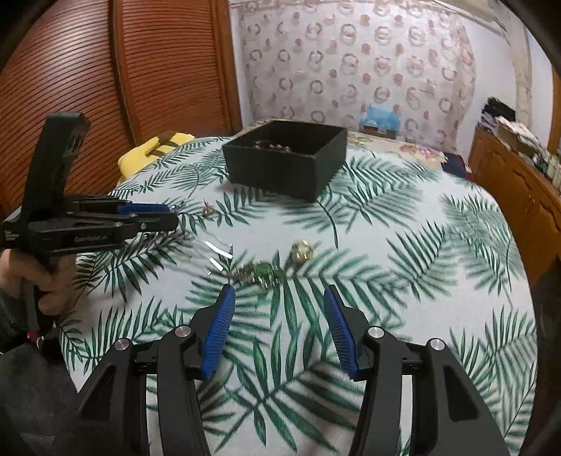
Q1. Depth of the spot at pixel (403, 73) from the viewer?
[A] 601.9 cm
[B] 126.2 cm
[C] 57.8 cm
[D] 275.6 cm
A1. [B] 126.2 cm

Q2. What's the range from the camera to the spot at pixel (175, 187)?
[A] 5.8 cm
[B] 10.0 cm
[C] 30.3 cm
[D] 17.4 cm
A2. [C] 30.3 cm

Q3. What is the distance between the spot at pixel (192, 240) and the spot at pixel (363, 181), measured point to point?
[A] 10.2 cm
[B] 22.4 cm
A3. [B] 22.4 cm

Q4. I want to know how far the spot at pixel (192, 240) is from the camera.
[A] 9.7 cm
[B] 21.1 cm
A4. [B] 21.1 cm

